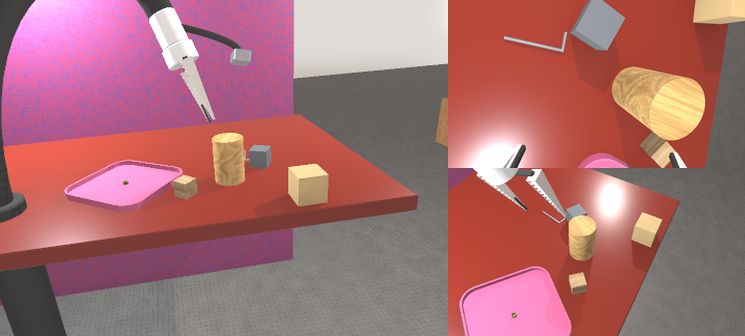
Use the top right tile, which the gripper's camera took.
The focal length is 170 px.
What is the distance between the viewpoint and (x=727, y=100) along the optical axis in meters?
1.163

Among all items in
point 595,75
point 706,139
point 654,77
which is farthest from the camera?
point 706,139

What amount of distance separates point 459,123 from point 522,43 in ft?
0.356

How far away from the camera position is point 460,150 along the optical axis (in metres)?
0.189

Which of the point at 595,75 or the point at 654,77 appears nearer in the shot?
the point at 654,77

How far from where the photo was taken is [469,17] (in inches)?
6.60

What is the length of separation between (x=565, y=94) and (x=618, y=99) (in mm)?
65

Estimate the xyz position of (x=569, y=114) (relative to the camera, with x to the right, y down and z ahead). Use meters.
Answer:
(-0.034, 0.038, 0.217)

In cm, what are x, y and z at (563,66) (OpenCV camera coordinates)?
(-3.9, -2.1, 20.3)

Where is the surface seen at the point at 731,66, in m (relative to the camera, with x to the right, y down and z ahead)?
(0.875, -0.117, 1.110)

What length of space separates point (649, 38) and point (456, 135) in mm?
254

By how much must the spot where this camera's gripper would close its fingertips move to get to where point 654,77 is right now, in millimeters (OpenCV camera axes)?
(55, -53, 42)

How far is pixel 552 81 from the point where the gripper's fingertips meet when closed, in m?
0.109

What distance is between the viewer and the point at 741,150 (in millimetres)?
1313

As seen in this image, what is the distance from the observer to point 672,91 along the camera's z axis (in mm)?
145

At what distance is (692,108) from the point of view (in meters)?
0.156

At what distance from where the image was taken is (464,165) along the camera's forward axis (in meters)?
0.194

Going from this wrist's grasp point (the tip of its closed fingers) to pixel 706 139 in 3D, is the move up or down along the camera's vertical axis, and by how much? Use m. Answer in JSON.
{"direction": "down", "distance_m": 0.049}

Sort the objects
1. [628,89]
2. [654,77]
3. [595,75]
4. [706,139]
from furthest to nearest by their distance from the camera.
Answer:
[706,139], [595,75], [628,89], [654,77]

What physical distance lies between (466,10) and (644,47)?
201 millimetres

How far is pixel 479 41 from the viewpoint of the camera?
17.4 cm

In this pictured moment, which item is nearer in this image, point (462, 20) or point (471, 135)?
point (462, 20)

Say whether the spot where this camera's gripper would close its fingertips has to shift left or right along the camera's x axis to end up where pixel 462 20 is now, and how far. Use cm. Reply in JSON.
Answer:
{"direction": "left", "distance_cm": 13.1}

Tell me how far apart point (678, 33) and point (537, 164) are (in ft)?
0.846

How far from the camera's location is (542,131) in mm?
211

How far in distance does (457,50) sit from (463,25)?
0.025 metres

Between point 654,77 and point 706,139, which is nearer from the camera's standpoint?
point 654,77
